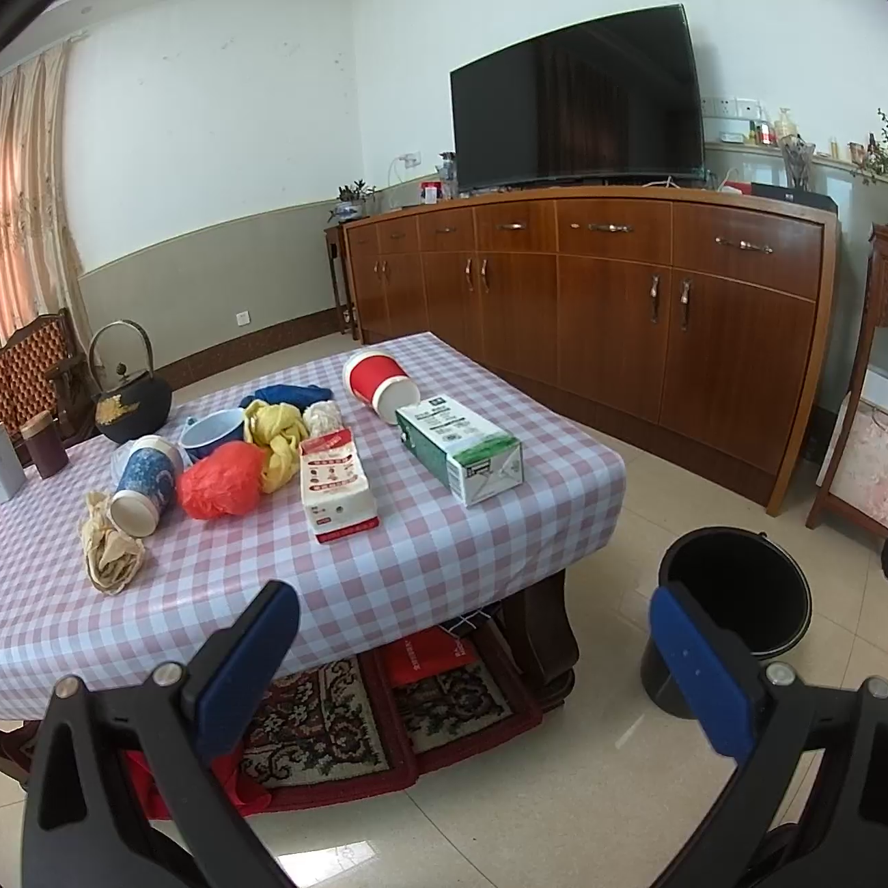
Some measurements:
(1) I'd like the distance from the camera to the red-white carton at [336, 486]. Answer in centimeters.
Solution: 29.4 centimeters
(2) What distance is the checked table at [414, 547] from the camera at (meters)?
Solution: 0.295 meters
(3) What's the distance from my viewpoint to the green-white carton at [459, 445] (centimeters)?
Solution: 31.6 centimeters
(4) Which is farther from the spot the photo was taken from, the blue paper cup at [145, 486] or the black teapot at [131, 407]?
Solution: the black teapot
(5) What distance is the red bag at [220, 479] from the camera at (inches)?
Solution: 11.6 inches
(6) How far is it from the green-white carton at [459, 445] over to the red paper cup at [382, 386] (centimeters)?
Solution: 14.4 centimeters
